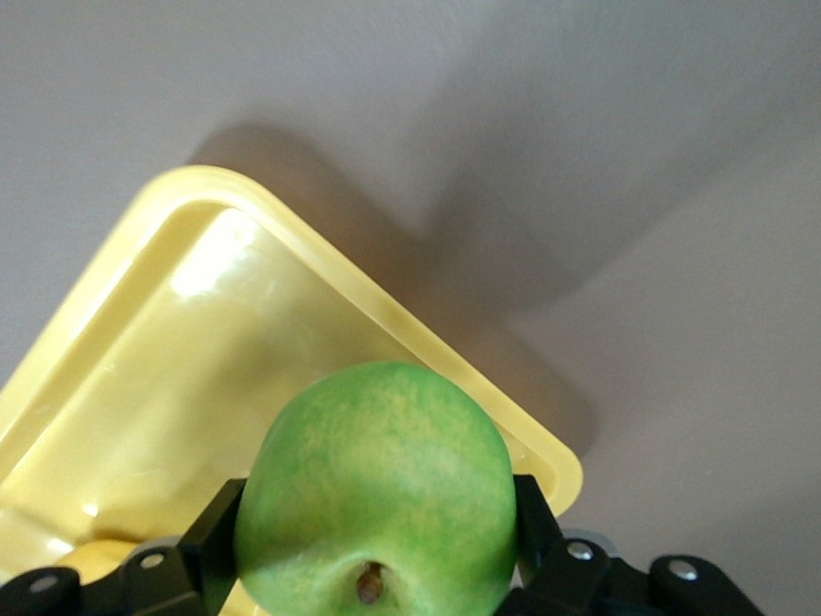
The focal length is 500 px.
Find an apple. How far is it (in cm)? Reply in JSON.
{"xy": [379, 488], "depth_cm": 11.9}
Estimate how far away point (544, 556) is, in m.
0.11
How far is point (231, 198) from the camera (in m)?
0.19
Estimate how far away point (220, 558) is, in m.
0.12
